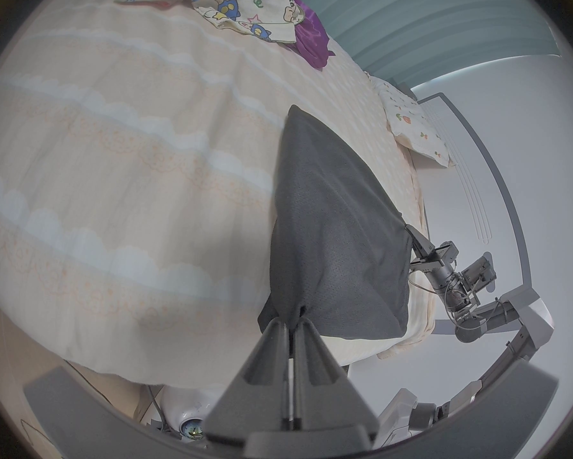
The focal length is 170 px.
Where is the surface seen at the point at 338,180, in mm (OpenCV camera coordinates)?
(57, -55, 178)

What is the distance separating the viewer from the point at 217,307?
0.085m

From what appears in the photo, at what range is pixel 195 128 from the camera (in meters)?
0.095

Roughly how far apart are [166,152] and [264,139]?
80mm

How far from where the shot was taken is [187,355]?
0.225 ft

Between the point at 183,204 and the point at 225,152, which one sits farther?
the point at 225,152

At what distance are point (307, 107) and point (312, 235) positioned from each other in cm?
17.6

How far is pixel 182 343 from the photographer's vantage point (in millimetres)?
69

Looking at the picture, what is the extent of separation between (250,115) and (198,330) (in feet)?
0.539

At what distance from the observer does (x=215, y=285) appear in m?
0.087

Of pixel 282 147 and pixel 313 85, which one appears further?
pixel 313 85

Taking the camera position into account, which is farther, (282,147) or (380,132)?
(380,132)

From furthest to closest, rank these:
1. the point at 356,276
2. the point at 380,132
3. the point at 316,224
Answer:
the point at 380,132, the point at 356,276, the point at 316,224

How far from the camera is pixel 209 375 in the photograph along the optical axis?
7.3 centimetres

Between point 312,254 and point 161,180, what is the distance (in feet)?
0.366

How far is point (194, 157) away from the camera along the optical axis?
92mm

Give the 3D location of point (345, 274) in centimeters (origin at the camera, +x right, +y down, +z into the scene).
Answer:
(5.7, 4.3, 15.1)

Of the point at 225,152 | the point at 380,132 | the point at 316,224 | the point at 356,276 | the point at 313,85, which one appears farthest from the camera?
the point at 380,132

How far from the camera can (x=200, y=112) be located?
0.099 m

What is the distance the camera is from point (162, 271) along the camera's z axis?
0.234ft

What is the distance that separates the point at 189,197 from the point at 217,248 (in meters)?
0.034

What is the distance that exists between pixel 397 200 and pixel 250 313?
44.2cm

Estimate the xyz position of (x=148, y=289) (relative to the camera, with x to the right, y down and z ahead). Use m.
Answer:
(-0.068, 0.029, 0.065)
